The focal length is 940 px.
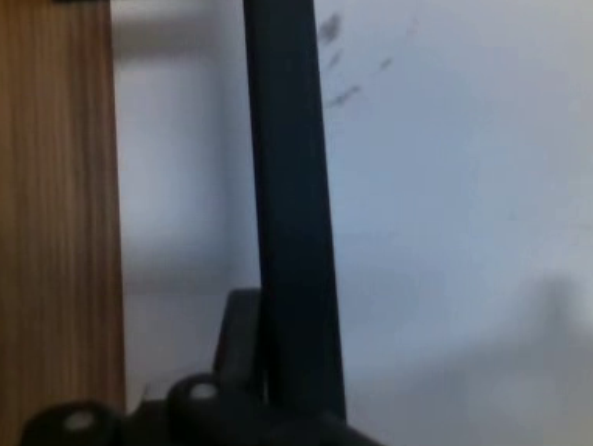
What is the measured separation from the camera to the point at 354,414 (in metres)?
0.24

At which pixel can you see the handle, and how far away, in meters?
[289,134], 0.186 meters

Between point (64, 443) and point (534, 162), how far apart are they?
0.17 meters

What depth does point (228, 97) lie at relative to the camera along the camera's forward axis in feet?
0.85

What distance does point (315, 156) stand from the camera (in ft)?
0.61

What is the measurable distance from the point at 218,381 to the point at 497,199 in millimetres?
133

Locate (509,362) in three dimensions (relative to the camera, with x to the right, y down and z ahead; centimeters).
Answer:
(5.5, 3.6, 24.4)

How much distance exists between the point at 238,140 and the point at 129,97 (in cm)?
3.3

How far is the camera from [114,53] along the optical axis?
26.4 centimetres

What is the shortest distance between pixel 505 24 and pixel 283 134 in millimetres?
102

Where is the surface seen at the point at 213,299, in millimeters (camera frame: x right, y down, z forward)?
(-22, 20, 251)

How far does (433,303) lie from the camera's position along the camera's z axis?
24.8 centimetres

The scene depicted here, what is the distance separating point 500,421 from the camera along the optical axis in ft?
0.79

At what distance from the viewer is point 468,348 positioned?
24.5 cm

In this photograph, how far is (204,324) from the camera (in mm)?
251
